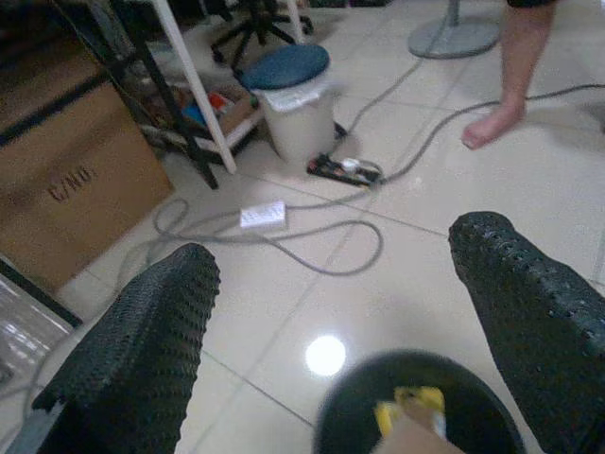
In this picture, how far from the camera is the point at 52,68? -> The camera is 92 cm from the point at 52,68.
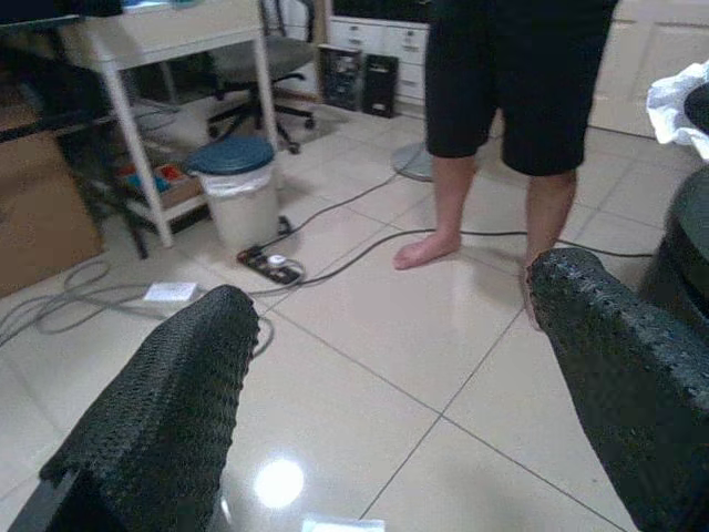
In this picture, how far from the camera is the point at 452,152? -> The camera is 117 cm from the point at 452,152.
